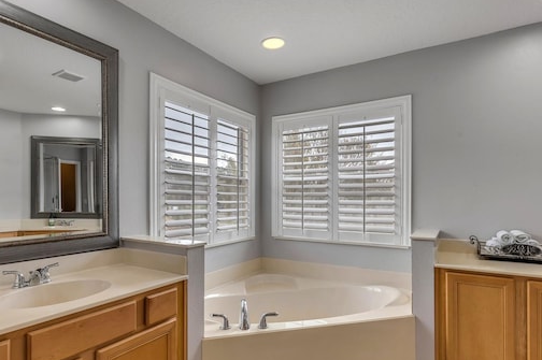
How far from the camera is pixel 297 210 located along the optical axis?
330 centimetres

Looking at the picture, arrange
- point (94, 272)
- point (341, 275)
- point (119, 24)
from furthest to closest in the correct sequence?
point (341, 275), point (119, 24), point (94, 272)

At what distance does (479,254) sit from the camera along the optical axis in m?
2.46

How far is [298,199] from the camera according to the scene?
3.30 metres

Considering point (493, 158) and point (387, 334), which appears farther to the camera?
point (493, 158)

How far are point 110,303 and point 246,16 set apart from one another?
197cm

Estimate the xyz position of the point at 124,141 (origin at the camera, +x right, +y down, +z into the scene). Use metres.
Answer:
(-0.96, -0.25, 2.10)

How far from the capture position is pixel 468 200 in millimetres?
2622

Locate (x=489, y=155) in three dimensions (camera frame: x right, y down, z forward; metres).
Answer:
(1.67, -0.18, 2.58)

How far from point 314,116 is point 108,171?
200cm

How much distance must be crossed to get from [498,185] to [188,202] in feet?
7.84

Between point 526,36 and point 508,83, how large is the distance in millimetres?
342

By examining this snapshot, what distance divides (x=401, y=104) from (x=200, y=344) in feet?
8.08

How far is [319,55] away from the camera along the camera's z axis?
114 inches

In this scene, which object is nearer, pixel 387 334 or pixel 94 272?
pixel 94 272

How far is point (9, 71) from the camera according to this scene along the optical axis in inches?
63.8

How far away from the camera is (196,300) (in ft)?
5.96

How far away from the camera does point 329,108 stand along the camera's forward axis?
10.5ft

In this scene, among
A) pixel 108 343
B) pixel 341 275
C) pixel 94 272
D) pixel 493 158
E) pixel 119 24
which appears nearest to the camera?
pixel 108 343

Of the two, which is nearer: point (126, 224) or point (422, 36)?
point (126, 224)

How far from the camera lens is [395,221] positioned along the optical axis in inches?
112

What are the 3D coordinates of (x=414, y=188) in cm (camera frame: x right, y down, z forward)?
(122, 8, 282)

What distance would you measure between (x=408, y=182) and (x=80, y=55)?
8.46 ft
